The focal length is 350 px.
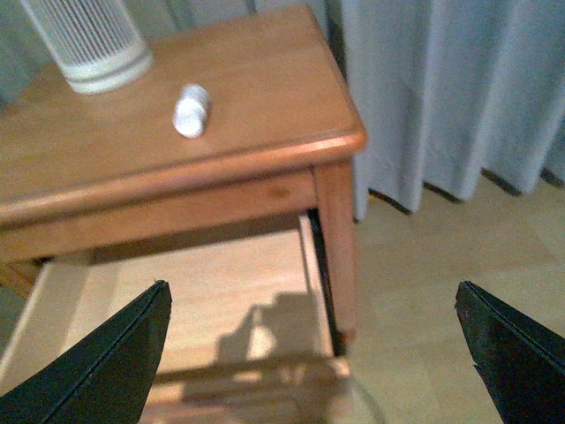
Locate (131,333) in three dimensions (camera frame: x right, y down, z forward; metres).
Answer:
(-0.034, 0.026, 0.078)

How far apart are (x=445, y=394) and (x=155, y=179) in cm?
60.2

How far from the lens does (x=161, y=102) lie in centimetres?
43.6

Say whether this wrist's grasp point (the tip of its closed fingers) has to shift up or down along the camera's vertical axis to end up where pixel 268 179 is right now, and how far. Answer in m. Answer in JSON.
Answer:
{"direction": "up", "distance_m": 0.059}

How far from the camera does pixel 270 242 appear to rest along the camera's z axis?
0.512m

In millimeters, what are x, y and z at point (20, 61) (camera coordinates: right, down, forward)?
(-464, -274, 617)

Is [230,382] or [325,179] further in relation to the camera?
[325,179]

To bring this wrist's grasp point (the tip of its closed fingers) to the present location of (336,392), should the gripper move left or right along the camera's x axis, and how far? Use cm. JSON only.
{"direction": "right", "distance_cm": 3.9}

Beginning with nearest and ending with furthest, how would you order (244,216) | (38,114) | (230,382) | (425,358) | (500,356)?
(500,356), (230,382), (244,216), (38,114), (425,358)

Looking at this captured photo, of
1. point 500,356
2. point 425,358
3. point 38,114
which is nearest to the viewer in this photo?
point 500,356

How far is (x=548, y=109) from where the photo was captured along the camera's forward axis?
0.691m

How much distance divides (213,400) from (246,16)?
0.592m

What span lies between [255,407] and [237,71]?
38.8cm

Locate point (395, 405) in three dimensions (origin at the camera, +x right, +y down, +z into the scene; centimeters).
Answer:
(19.8, 33.3, 61.5)

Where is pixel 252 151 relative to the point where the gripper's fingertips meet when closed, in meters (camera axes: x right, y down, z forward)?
(-0.035, -0.082, 0.226)

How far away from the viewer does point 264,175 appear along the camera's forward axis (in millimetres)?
349

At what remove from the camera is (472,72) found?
2.195 ft

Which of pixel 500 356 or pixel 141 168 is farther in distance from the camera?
pixel 141 168

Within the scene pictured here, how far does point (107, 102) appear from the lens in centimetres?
46.8

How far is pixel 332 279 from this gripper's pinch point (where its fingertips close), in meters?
0.409

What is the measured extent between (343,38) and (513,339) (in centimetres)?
59.7

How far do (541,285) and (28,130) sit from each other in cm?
93.0

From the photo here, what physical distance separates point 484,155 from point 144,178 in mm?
822

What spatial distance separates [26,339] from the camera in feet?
1.341

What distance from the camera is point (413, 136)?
72.5 centimetres

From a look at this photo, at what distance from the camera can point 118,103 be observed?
45.9cm
